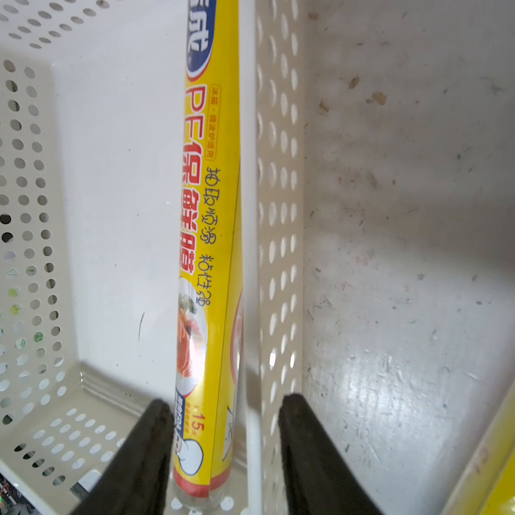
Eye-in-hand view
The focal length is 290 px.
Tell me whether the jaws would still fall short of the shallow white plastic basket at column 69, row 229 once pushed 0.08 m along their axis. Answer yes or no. yes
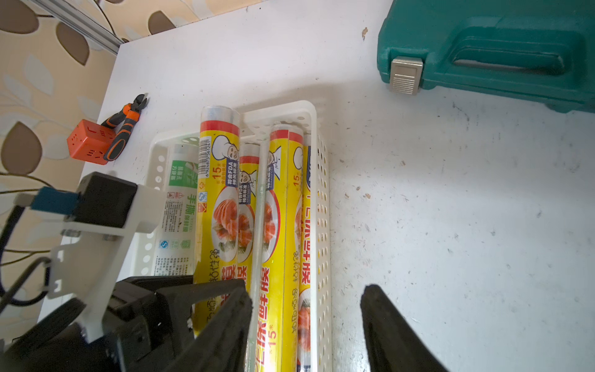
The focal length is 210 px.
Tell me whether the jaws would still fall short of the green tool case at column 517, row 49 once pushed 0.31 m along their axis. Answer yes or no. no
